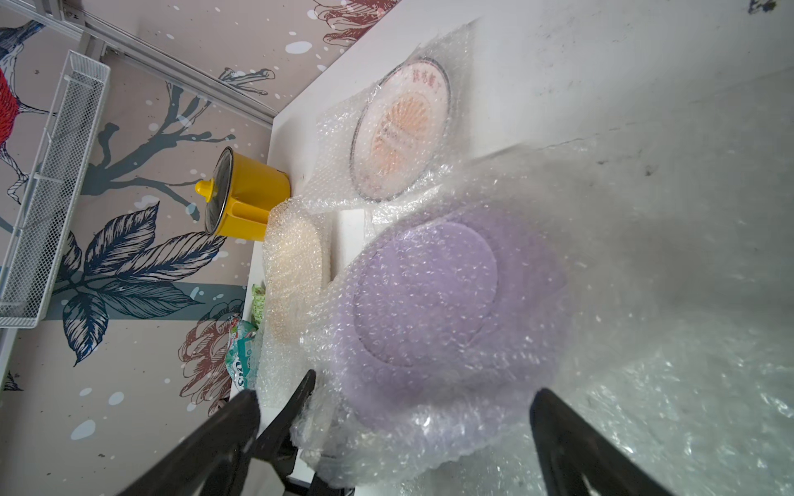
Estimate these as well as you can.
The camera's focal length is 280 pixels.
- To point the jaws dead-on at the bubble wrap sheet at (393, 135), how much should they move horizontally and vertically in the gripper frame in cm?
= left: 0.5, then up: 4.4
- how far forward along the approach axis is the bubble wrap sheet at (393, 135) relative to the finger tips
(Unit: cm)
= 33.6
